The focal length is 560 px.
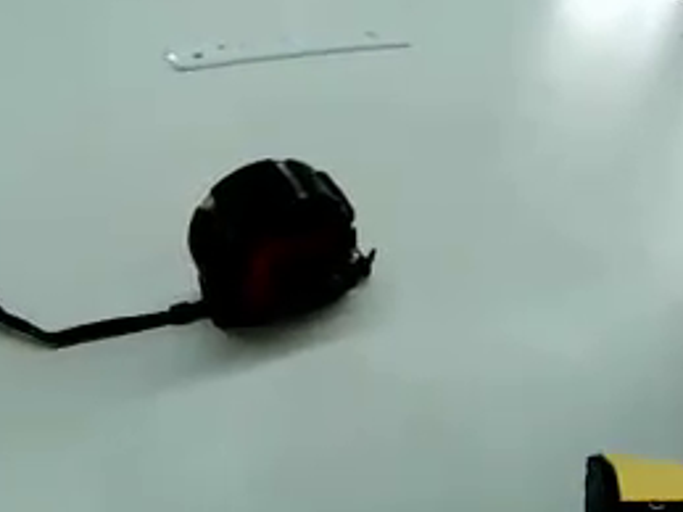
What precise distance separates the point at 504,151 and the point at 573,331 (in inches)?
8.11

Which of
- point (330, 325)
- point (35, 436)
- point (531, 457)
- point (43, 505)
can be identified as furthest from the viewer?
point (330, 325)

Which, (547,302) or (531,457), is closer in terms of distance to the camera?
(531,457)

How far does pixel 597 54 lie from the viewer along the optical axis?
0.77 meters

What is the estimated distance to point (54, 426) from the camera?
0.24 metres

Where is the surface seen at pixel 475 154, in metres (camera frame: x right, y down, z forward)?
(0.119, -0.086, 0.477)

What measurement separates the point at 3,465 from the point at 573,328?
0.33 metres

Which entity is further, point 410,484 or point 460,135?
point 460,135

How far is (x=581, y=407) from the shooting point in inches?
11.65

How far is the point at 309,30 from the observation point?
0.64 meters

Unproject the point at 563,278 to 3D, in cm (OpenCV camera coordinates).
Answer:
(15.5, 1.8, 37.3)

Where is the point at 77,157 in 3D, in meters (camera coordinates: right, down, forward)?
(-0.199, -0.072, 0.389)

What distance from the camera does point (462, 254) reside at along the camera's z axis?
37.7cm

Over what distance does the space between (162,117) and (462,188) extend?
25.5 centimetres

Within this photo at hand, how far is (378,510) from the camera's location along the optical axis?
0.24 metres

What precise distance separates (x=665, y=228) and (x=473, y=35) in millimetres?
400

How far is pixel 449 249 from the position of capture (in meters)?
0.38

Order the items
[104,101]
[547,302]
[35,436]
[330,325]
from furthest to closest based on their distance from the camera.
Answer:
1. [104,101]
2. [547,302]
3. [330,325]
4. [35,436]

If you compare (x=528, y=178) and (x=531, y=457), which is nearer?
(x=531, y=457)

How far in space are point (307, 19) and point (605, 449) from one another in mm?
587

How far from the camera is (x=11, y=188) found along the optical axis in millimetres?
352

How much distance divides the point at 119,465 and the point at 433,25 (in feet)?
2.22

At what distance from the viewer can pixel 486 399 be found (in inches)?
11.52
